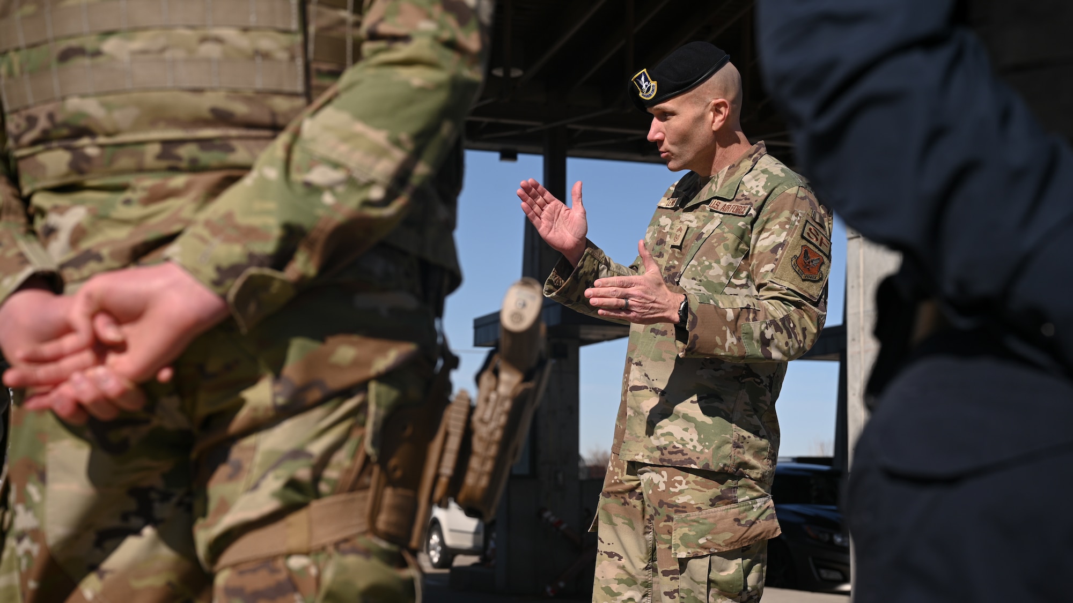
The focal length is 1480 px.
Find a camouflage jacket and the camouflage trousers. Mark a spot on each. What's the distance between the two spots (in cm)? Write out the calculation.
Camouflage jacket: pixel (730, 317), depth ≈ 290.4 cm
Camouflage trousers: pixel (680, 535), depth ≈ 298.3 cm
Difference in the image plane ≈ 45.1 cm
Depth difference = 298.3 - 290.4 = 7.9 cm
Total distance = √(difference in the image plane² + depth difference²) = √(45.1² + 7.9²) = 45.8 cm
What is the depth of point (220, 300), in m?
1.956
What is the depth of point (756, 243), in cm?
307.7
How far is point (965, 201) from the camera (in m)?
1.729
